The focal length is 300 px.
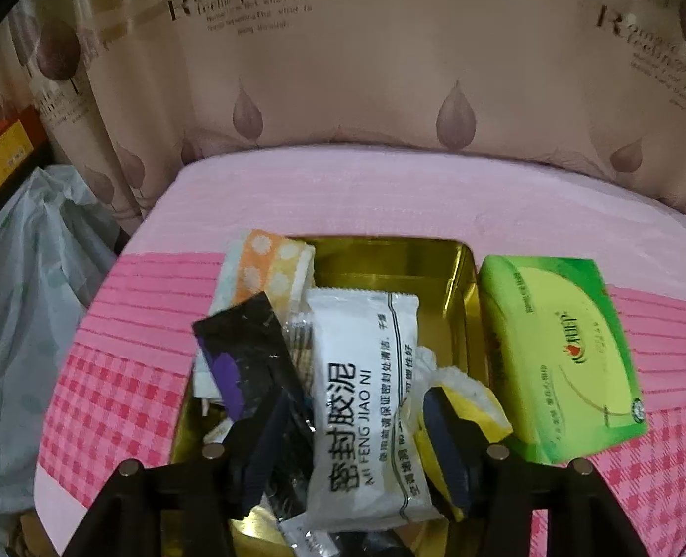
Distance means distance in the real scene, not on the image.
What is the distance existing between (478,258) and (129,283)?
0.38m

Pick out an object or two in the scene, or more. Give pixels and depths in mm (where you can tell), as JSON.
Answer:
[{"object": "green tissue pack", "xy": [558, 354], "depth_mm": 129}, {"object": "pale plastic bag", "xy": [20, 306]}, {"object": "gold tin tray", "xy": [399, 261], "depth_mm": 234}, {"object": "white sealing-clay packet", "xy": [360, 405], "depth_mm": 111}, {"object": "orange dotted cloth", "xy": [266, 271], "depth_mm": 197}]

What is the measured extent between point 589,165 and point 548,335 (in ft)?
1.19

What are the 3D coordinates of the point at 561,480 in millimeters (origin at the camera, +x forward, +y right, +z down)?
(54, 61, 55)

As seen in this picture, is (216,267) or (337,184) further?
(337,184)

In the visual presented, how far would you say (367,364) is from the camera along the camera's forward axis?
0.12 metres

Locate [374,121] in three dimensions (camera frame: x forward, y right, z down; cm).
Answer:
(35.8, 3.9, -20.6)

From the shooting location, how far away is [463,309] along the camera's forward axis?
0.20m

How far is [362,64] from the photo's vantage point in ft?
0.97

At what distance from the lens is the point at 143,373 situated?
0.22 meters

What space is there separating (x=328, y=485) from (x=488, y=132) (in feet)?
1.33

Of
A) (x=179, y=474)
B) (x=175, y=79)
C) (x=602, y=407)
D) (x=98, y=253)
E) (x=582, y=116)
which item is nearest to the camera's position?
(x=179, y=474)

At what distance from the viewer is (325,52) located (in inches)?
11.34

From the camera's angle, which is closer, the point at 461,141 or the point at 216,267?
the point at 216,267

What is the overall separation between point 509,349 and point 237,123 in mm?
457

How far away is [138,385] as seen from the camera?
216mm

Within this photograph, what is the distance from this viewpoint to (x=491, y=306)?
165 millimetres

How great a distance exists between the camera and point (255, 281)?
0.625ft
